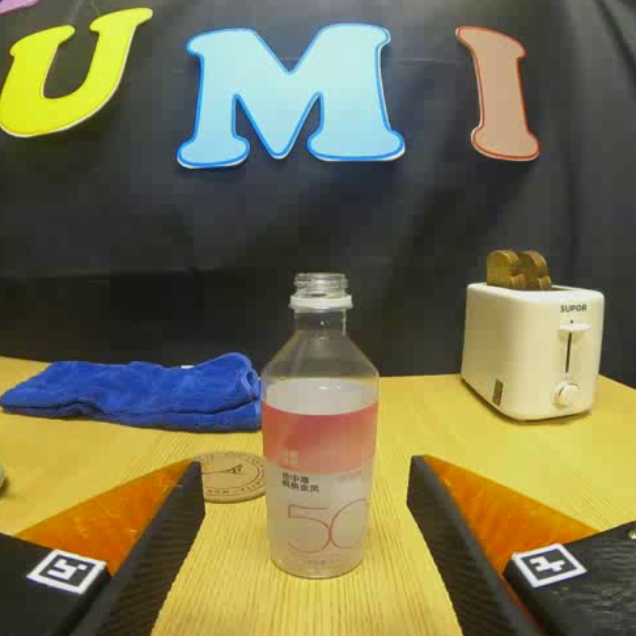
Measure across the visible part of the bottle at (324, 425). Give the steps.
Actual size ≈ 5.0 cm
Endpoints: (262, 425), (376, 425)
Size in the image = 376 − 262 = 114 px
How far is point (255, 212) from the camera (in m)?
0.606
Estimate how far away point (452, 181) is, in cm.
57.8
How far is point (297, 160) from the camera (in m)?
0.594
